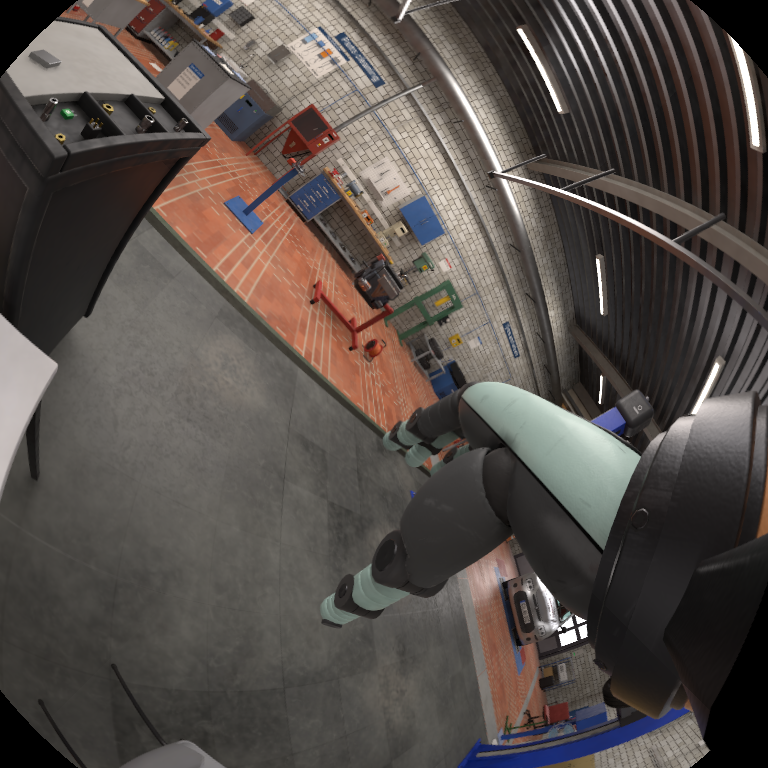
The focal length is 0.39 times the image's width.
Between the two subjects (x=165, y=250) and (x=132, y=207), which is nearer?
(x=132, y=207)

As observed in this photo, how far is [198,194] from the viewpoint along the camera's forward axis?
2.04 meters

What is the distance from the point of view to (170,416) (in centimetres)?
118.3

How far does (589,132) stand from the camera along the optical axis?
2483 millimetres

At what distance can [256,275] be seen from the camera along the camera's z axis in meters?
2.49

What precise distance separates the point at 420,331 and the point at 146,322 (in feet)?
21.56

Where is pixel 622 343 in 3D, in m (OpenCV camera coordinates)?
(5.507, -0.935, 5.242)

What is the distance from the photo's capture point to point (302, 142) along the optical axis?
3580 mm

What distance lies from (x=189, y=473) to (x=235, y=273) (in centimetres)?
175.6

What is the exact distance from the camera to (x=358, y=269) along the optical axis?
558.5 cm

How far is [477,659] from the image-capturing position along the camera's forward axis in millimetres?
2522

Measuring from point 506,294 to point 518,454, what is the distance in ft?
25.27

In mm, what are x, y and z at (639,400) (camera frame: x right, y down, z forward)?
(2923, 189, 2497)

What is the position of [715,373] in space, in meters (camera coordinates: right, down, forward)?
(4.707, -0.149, 2.278)

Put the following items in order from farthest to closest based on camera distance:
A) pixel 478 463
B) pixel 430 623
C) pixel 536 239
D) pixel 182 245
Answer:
pixel 536 239 > pixel 430 623 > pixel 182 245 > pixel 478 463

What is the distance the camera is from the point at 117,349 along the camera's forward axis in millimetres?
1006

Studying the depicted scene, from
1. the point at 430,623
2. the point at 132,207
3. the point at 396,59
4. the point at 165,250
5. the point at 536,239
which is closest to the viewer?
the point at 132,207

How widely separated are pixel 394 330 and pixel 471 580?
553.0 centimetres

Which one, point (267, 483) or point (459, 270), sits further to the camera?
point (459, 270)

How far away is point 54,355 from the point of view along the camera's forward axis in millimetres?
671

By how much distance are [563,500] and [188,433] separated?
1.58 meters

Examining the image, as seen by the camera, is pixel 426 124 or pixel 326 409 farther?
pixel 426 124

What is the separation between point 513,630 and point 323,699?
5971mm
